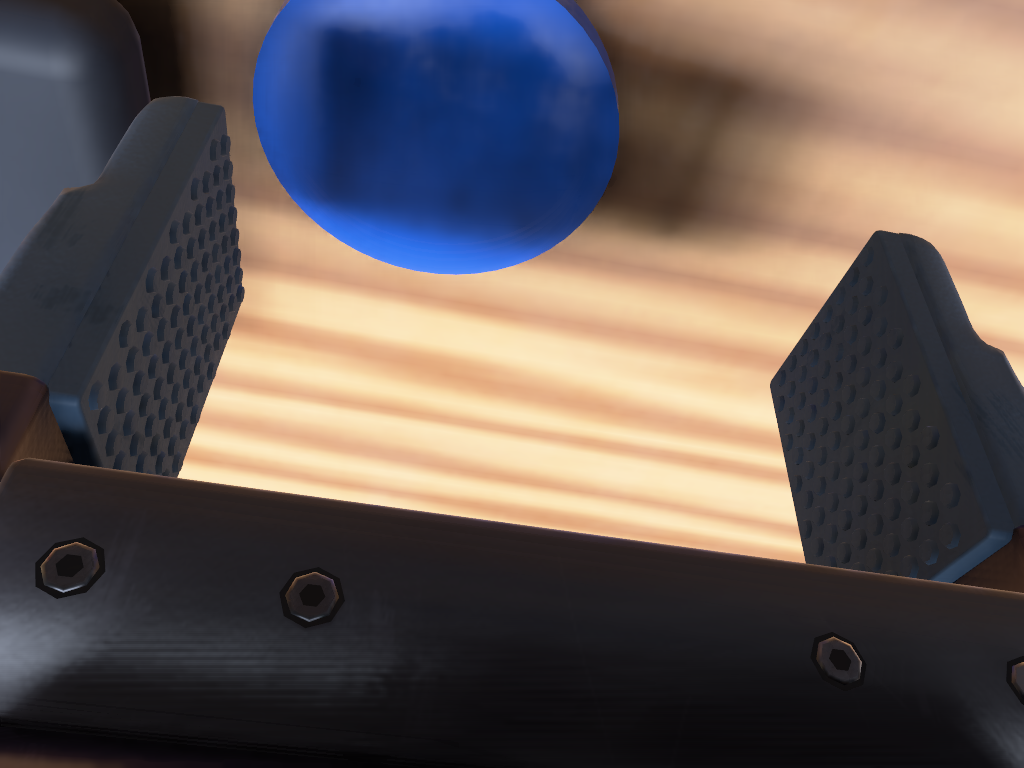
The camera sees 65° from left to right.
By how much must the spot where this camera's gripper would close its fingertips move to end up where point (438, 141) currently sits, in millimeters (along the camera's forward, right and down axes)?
(14, -17, -24)

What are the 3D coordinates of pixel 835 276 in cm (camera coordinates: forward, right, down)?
(17.5, 7.0, -2.3)

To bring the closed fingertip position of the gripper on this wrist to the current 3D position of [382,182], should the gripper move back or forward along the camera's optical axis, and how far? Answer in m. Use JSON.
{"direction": "forward", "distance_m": 0.022}

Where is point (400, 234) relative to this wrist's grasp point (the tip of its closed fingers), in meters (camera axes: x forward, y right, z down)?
(0.031, -0.026, -0.011)

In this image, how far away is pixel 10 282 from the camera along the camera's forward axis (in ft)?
0.274

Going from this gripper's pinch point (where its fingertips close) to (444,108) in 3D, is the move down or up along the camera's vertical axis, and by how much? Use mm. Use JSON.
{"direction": "up", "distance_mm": 28}

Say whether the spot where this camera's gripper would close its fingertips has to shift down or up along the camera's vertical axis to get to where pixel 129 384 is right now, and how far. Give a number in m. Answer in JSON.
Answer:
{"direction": "down", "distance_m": 0.019}

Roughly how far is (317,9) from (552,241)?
0.199 ft

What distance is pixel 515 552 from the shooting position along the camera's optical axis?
0.068m

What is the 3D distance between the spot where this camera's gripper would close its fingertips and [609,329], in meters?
0.065

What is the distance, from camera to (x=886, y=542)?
0.105 meters

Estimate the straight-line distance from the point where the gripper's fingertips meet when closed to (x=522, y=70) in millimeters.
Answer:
33

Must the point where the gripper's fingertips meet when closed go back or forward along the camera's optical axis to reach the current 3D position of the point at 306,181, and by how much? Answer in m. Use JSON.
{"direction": "forward", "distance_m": 0.022}

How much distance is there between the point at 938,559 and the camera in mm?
96

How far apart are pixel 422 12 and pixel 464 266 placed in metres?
0.053

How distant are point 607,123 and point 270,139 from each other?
61 mm

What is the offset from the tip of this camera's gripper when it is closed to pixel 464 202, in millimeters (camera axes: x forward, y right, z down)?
(24, -13, -15)

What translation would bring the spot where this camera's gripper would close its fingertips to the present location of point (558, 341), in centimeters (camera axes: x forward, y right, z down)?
(6.6, 0.7, 0.9)

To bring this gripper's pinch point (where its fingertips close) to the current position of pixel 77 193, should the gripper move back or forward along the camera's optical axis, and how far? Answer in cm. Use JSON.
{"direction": "back", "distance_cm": 3.6}

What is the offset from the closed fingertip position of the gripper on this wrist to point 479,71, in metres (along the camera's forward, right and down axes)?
(0.003, -0.010, -0.032)
